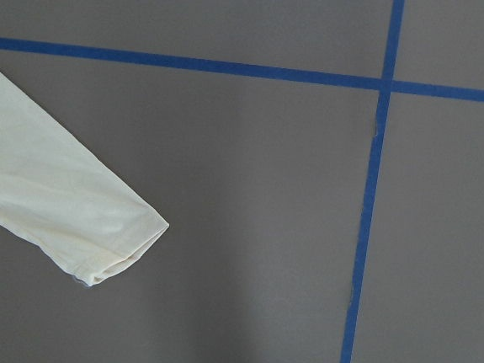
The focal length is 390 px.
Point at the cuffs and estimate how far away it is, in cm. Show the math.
Position in the image: (109, 244)
Edges: (79, 279), (165, 222)
Size in pixels = sqrt((165 - 79)**2 + (279 - 222)**2) = 103 px
Actual size ~ 9.5 cm
Distance from the camera = focal length * actual size / size in pixels = 390 * 9.5 / 103 = 36.0 cm
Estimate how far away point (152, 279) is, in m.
0.365
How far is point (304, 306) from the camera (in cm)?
36.7
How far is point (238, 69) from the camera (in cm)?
34.0
